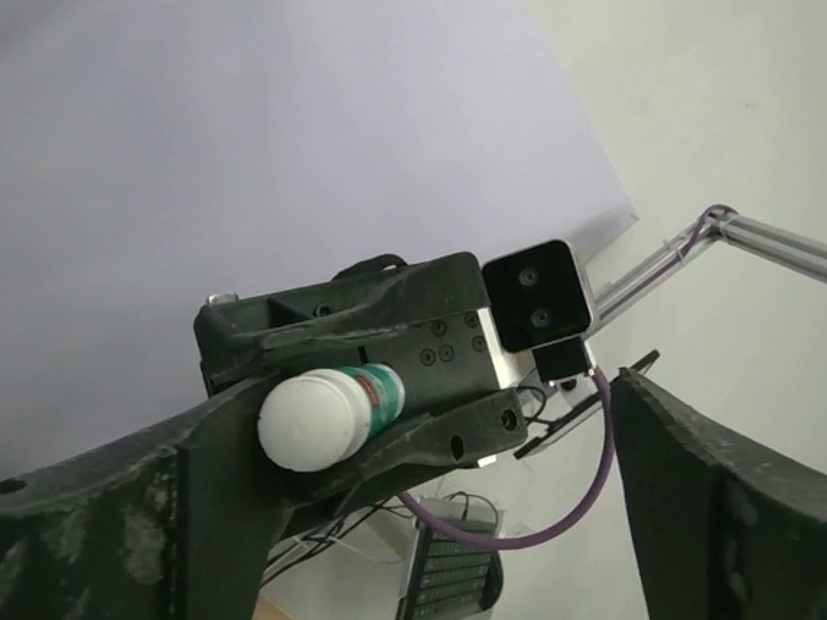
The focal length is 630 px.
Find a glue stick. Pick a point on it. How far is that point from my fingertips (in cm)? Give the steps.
Where the fingertips would meet: pixel (453, 377), depth ≈ 14.9 cm
Glue stick: pixel (329, 407), depth ≈ 12.3 cm
Forward = object depth − fingertip depth = 12.3 − 14.9 = -2.6 cm
Right of the fingertips ≈ -2.3 cm
Down from the fingertips ≈ 0.3 cm
Straight-line distance = √(forward² + right² + down²) = √((-2.6)² + (-2.3)² + 0.3²) = 3.5 cm
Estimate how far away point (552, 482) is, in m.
1.219
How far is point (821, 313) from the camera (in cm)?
124.7
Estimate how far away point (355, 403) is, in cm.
13.4
